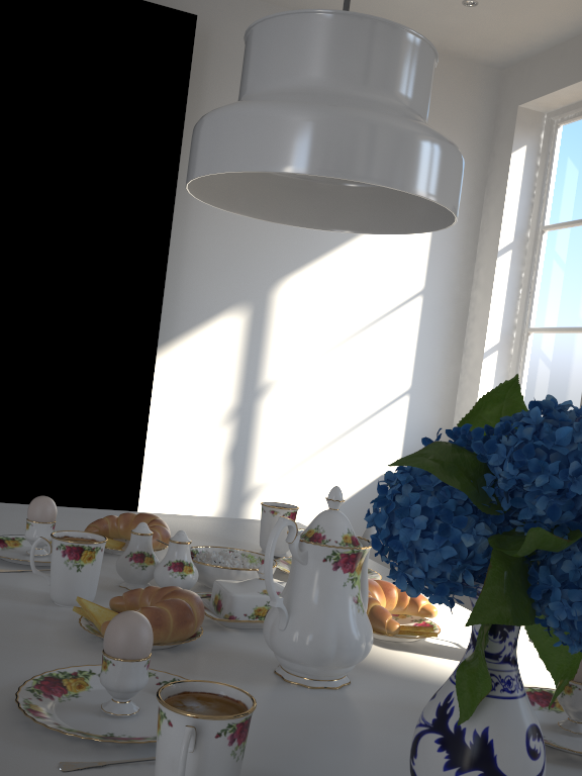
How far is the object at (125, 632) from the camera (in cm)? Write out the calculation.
Edge pixels: (103, 636), (153, 636)
True span ≈ 4.9 cm
Apparent span = 153 - 103 = 50 px
Focal length ≈ 900 px
Depth = focal length * true span / apparent span = 900 * 4.9 / 50 = 88.2 cm
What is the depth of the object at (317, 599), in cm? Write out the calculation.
Edge pixels: (335, 485), (340, 687)
True span ≈ 23.8 cm
Apparent span = sqrt((340 - 335)^2 + (687 - 485)^2) = 202 px
Depth = focal length * true span / apparent span = 900 * 23.8 / 202 = 106.0 cm
